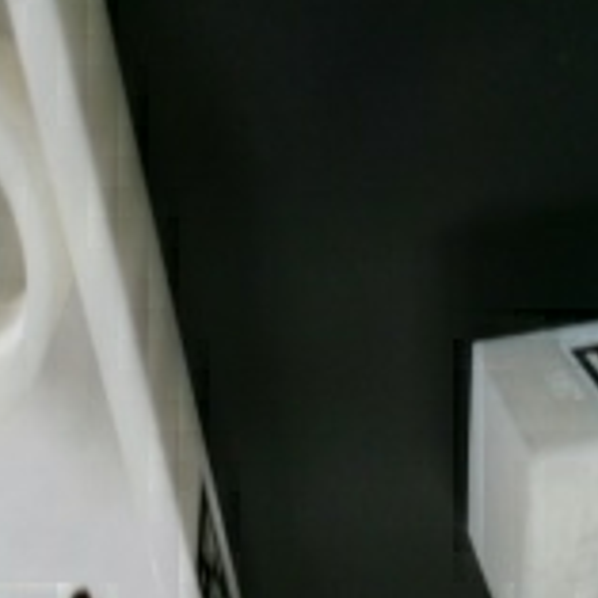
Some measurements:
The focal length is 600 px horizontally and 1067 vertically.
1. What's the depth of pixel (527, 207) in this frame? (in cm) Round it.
Roughly 14 cm from the viewpoint.
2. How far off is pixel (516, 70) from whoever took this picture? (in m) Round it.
Roughly 0.13 m.
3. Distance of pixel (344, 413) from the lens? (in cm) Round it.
About 14 cm from the camera.
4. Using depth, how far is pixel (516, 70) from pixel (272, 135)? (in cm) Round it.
My estimate is 5 cm.
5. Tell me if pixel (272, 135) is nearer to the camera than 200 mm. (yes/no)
Yes.
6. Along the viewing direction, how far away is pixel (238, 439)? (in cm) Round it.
The camera is 14 cm from pixel (238, 439).
